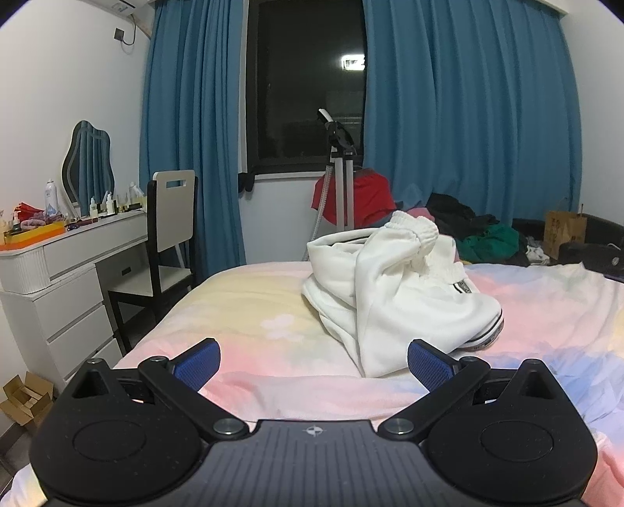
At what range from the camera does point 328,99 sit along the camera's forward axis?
1.867 m

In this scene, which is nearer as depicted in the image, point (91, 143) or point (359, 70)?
point (91, 143)

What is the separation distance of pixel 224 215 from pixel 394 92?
145.1cm

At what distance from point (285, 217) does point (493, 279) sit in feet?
5.434

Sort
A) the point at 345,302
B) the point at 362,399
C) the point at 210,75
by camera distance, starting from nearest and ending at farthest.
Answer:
the point at 362,399, the point at 345,302, the point at 210,75

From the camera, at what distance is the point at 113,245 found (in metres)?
1.177

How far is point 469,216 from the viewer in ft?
5.285

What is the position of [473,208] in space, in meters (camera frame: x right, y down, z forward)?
(1.101, -0.410, 1.841)

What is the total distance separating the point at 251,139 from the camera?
202.3 centimetres

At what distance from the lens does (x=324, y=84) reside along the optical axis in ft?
6.012

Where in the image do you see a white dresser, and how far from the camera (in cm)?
[70,273], 91.0 cm

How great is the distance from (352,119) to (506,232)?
4.139ft

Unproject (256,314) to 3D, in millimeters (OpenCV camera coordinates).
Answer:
(-113, 90, 548)

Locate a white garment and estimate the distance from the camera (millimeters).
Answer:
[393,288], 438 millimeters

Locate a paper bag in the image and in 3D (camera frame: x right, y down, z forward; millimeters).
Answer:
(564,229), at (1630, -247, 1431)

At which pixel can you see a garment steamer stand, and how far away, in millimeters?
[339,176], 1384 millimeters

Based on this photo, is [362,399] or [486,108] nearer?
[362,399]

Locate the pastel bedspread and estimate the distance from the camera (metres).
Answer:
(250, 312), 0.557 metres

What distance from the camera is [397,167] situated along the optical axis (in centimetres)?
179.5

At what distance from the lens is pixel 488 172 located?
1.737 metres

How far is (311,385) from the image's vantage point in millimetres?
353

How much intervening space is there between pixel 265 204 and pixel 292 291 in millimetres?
1574
